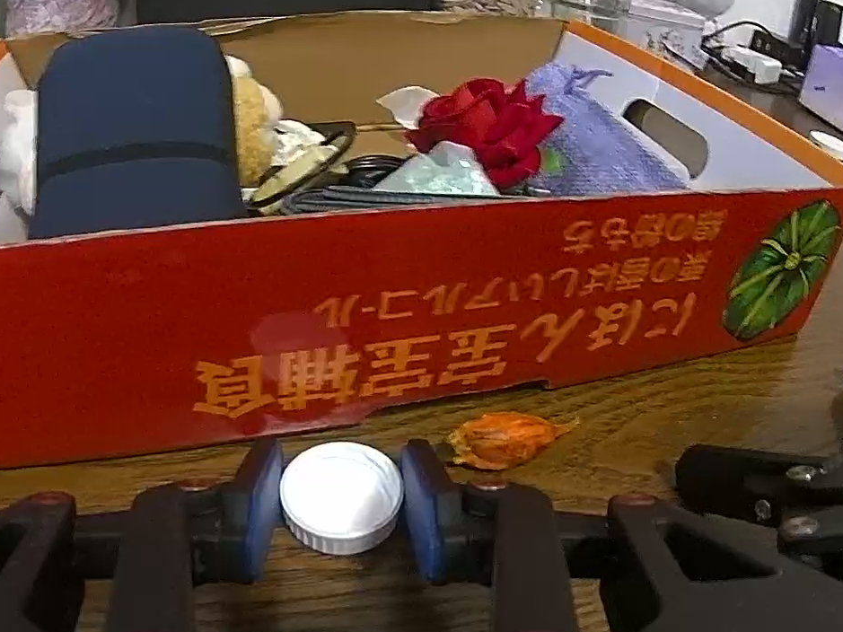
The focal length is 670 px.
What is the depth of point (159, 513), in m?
0.091
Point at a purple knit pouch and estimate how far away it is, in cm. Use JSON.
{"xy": [606, 140], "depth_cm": 24.6}
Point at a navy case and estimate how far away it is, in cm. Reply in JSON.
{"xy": [135, 131], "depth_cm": 20.7}
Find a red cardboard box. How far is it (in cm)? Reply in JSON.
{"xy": [171, 337], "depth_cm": 15.0}
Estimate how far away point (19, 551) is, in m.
0.076
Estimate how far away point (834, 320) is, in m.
0.245
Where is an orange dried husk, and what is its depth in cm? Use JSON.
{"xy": [507, 441], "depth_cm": 17.3}
